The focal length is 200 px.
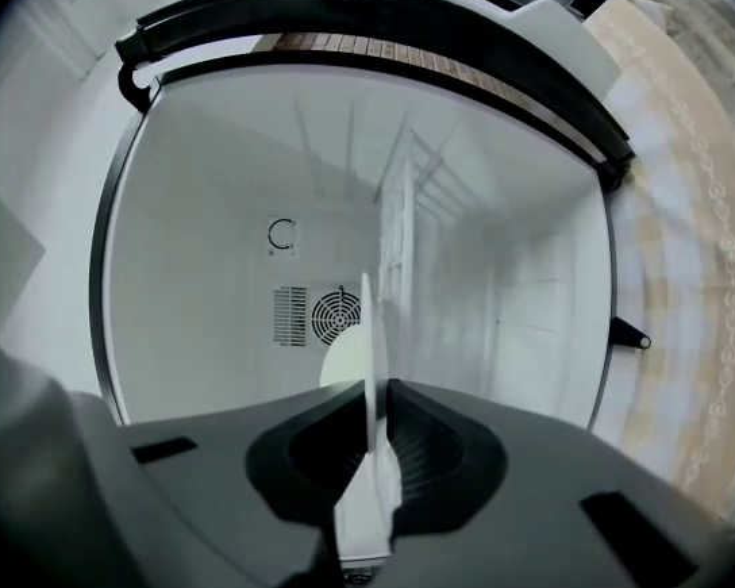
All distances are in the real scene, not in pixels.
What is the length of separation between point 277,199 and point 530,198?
340 mm

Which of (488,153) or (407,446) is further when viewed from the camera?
(488,153)

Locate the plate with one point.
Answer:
(368,342)

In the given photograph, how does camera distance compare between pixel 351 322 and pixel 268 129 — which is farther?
pixel 351 322

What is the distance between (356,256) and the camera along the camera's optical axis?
0.970ft

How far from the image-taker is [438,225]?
297 mm

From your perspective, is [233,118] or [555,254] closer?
[233,118]

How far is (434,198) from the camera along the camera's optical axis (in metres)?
0.240

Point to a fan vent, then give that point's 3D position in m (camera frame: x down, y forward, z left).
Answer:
(337, 314), at (0.029, 0.294, 0.044)

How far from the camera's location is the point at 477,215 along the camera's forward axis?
0.270m

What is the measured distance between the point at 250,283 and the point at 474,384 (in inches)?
15.78

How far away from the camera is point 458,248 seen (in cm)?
30.3

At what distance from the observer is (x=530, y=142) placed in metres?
0.119

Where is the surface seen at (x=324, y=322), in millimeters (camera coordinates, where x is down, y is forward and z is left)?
(41, 293, 62)

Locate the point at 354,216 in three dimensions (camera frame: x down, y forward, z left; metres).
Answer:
(-0.115, 0.292, 0.020)

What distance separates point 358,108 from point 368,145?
1.62 inches

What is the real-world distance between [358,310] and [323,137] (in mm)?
219

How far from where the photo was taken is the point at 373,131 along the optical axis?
0.138 m

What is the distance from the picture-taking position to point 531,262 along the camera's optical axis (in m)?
0.240
